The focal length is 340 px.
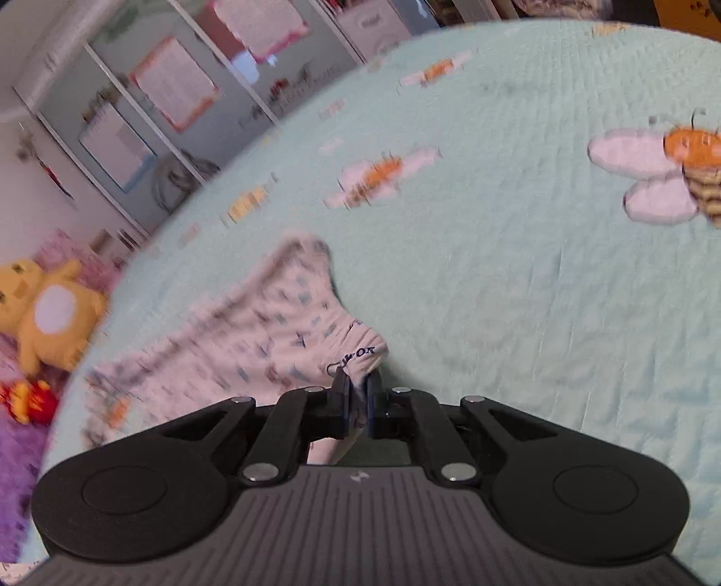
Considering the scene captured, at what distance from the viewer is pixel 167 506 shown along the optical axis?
0.134 feet

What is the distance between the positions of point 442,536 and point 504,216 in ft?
0.693

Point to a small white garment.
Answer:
(271, 325)

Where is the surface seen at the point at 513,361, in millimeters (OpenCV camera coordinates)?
(72, 32, 147)

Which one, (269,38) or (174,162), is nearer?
(269,38)

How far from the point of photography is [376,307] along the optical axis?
229 mm

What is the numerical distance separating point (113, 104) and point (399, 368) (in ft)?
8.307

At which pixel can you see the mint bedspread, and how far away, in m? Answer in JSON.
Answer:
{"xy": [495, 270], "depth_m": 0.188}

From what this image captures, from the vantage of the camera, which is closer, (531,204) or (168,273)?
(531,204)

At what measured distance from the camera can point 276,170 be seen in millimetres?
656

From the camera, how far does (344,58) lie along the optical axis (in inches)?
66.86

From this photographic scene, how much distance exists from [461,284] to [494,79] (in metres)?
0.370

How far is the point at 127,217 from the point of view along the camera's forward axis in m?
2.024

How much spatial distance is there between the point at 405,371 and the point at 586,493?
5.54 inches

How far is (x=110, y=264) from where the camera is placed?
156.4 centimetres

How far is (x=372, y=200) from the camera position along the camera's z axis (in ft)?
1.085

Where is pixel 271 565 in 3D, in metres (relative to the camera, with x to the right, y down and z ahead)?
(-0.013, 0.038, 0.034)

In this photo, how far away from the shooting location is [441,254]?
22.4cm

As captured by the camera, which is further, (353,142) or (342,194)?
(353,142)
